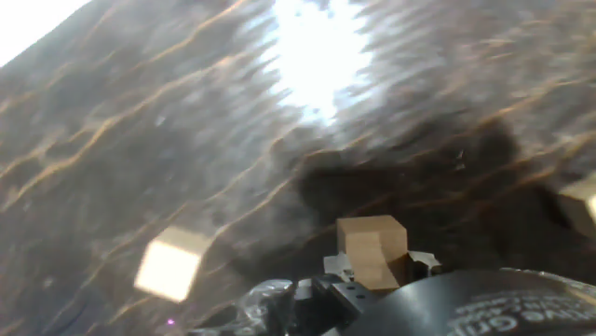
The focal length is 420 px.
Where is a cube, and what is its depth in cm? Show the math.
Pixel: (174, 251)
Edges: (157, 295), (184, 230)
Size in the image = sqrt((184 - 157)^2 + (295 - 230)^2) = 70 px
True size: about 4.2 cm
Depth = focal length * true size / size in the image = 420 * 4.2 / 70 = 25.2 cm
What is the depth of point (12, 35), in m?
0.255
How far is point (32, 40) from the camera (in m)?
0.256
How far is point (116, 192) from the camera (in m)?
0.270
